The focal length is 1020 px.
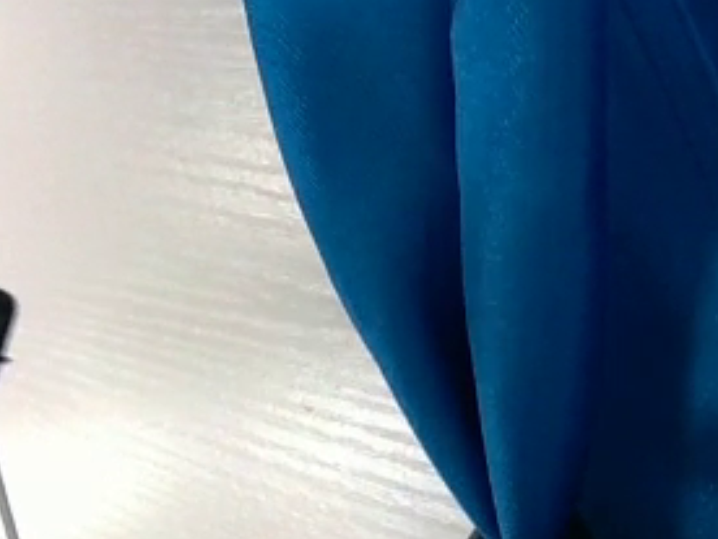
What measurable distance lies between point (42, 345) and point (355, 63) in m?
0.171

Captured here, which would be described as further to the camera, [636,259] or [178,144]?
[178,144]

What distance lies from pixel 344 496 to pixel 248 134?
0.065 metres

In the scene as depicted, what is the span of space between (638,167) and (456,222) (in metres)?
0.023

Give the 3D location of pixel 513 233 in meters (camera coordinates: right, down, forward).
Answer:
(0.017, -0.004, 0.115)

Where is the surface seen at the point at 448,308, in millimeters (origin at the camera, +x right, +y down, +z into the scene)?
(11, 5, 127)

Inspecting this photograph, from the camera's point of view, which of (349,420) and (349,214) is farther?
(349,420)

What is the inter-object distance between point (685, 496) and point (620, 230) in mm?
35

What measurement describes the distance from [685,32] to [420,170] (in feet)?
0.111

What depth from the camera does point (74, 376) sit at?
25.8 cm

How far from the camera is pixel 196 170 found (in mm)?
194

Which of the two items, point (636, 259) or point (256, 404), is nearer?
point (636, 259)

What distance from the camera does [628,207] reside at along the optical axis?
4.60 inches

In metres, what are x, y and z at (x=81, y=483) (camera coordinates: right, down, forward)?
(-0.071, 0.056, 0.272)

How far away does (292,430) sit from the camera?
0.192 meters

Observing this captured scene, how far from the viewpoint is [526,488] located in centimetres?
12.2

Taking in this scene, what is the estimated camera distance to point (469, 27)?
0.111 m

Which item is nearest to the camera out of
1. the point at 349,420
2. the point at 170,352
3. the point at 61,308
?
the point at 349,420

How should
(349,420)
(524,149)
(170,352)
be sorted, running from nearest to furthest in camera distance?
(524,149) → (349,420) → (170,352)

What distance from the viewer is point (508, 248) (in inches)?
4.53

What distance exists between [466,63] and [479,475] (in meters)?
0.053

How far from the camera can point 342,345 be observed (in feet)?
0.570

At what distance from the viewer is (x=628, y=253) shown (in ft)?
0.388
